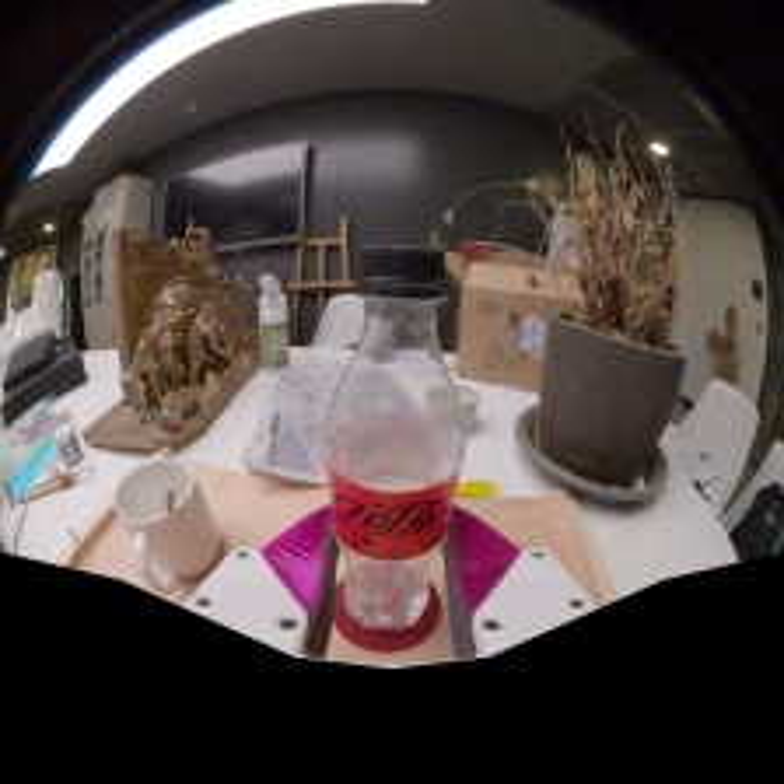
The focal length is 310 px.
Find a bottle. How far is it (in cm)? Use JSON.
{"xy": [393, 456], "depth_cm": 9.3}
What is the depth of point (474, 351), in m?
0.668
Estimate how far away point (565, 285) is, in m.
0.593
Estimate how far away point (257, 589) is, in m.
0.072
